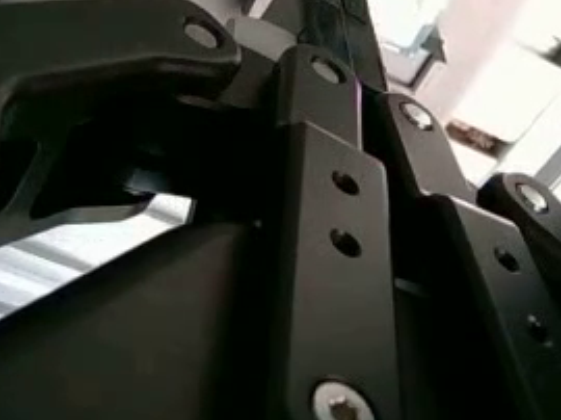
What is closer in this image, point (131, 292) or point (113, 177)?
point (131, 292)

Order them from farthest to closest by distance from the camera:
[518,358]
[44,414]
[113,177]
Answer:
[113,177] > [518,358] > [44,414]

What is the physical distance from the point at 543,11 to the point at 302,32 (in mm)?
123

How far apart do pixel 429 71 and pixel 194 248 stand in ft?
0.53

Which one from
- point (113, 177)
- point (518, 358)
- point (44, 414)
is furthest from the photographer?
point (113, 177)

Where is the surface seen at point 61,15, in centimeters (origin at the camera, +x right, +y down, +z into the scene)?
(-2.8, -2.5, 10.1)

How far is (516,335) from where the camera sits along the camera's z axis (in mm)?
89

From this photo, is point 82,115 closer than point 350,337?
No

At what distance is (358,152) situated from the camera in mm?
108

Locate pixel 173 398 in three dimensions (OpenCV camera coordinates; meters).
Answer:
(-0.009, 0.016, 0.071)

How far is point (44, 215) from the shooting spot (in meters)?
0.11

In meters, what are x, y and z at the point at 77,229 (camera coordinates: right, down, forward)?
(-0.076, 0.007, 0.309)

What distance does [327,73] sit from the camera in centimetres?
13.0

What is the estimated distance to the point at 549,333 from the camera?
0.09 m

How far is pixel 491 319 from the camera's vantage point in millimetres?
90

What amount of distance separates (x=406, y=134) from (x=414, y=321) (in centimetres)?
4.0

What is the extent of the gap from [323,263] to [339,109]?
0.04 meters

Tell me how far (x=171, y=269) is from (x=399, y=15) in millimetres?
156

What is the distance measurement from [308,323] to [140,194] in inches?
1.77

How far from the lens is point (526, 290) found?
9.8cm

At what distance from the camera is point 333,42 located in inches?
5.85

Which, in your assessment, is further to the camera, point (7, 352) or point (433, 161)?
point (433, 161)

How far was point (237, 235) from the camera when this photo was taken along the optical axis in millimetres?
92
